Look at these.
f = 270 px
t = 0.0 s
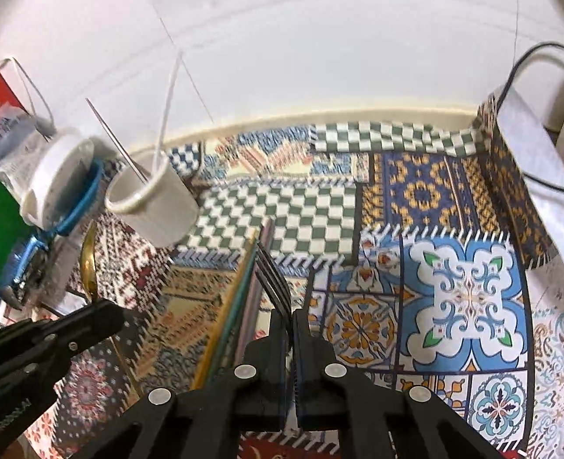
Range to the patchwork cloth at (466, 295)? Roughly 7.7 inches
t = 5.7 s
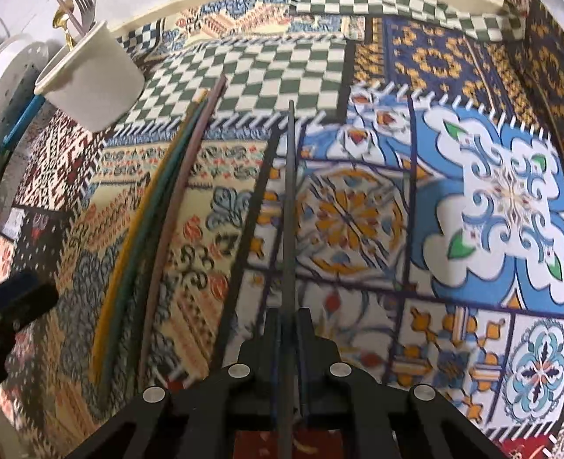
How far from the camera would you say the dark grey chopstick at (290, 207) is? Roughly 5.6 inches
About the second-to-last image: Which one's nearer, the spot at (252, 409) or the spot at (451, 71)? The spot at (252, 409)
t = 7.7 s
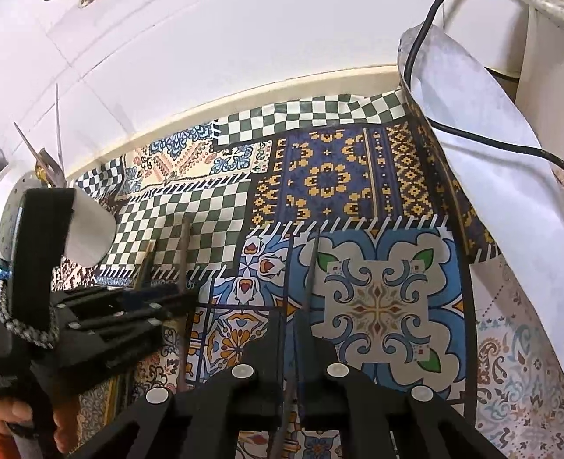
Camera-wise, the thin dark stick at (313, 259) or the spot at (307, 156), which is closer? The thin dark stick at (313, 259)
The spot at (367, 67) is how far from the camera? Roughly 10.1 inches
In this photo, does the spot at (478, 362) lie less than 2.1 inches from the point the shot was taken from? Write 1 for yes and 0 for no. 0
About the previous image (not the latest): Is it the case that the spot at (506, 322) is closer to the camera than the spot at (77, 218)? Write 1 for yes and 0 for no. 1
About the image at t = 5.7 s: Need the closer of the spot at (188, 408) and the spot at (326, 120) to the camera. The spot at (188, 408)
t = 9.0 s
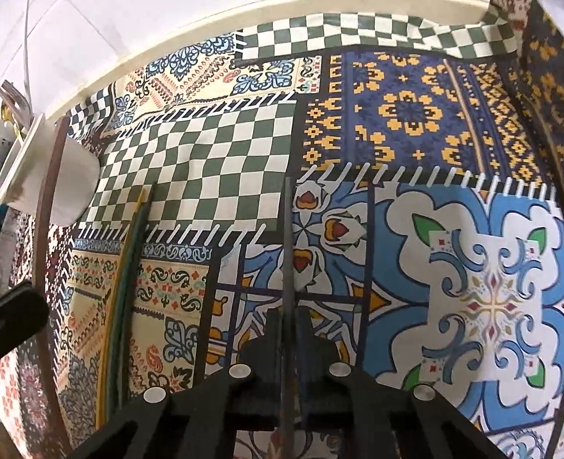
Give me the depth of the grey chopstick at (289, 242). Roughly 5.4 inches
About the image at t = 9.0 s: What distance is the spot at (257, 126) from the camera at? Roughly 6.9 inches
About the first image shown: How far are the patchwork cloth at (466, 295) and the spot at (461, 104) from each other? Roughly 10.2 inches
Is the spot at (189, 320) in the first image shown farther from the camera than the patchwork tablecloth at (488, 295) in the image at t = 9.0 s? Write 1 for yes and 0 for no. 1
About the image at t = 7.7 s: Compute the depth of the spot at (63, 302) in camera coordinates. Roughly 5.6 inches
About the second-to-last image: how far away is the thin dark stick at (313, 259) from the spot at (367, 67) Roughly 8.9 inches
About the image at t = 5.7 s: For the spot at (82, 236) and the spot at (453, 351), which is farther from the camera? The spot at (82, 236)
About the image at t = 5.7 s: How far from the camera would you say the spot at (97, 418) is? Roughly 4.9 inches
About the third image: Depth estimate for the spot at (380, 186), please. Roughly 8.8 inches
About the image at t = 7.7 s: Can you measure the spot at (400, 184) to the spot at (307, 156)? Roughly 3.8 inches
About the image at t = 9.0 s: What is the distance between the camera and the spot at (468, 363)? Roughly 3.7 inches
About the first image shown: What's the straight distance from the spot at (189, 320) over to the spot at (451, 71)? Roughly 16.7 inches
